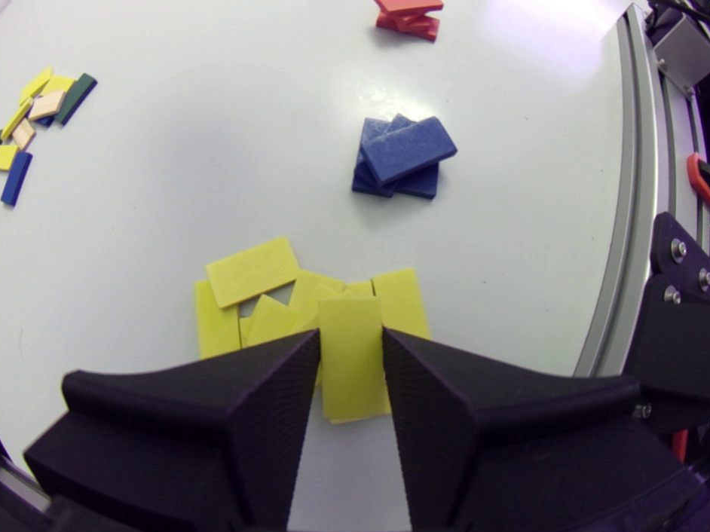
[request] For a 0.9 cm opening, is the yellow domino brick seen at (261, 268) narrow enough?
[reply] no
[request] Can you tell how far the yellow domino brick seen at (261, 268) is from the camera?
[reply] Its depth is about 6.1 in.
